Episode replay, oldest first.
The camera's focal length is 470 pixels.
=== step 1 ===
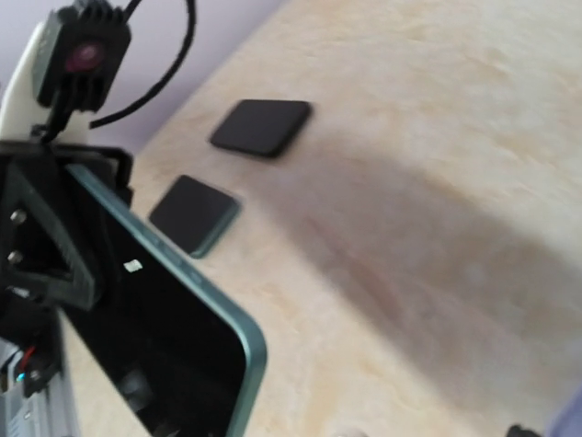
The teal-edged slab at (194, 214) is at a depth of forty-eight centimetres.
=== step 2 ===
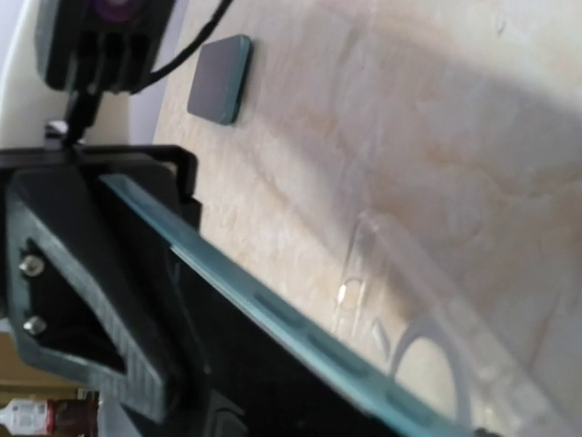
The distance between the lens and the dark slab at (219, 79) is thirty-seven centimetres.
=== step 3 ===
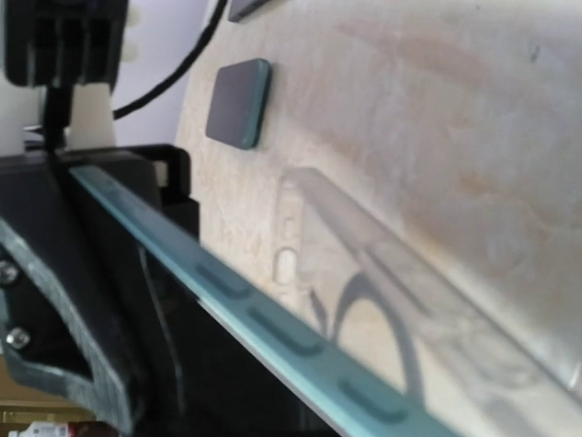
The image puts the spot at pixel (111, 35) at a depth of twelve centimetres.
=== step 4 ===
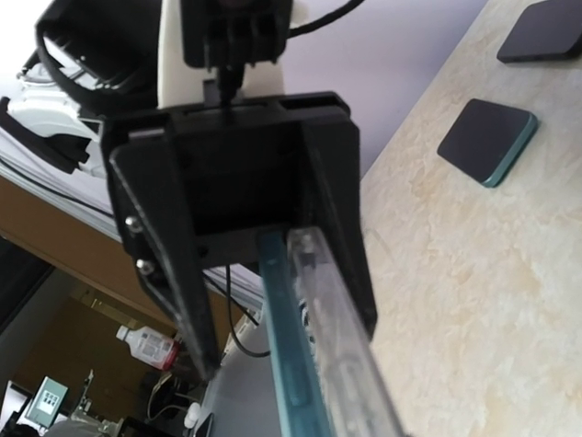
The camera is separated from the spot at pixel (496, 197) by thirty-five centimetres.
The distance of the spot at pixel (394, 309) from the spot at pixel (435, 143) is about twenty-one centimetres.
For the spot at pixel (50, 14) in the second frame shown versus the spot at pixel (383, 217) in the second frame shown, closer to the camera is the spot at pixel (50, 14) in the second frame shown.
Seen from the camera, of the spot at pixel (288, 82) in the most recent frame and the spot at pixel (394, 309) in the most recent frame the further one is the spot at pixel (288, 82) in the most recent frame.
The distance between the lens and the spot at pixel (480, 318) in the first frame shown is twenty-five centimetres.
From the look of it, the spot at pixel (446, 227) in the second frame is fifteen centimetres from the camera.
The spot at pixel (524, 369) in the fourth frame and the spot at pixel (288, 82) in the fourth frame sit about fifty-six centimetres from each other.
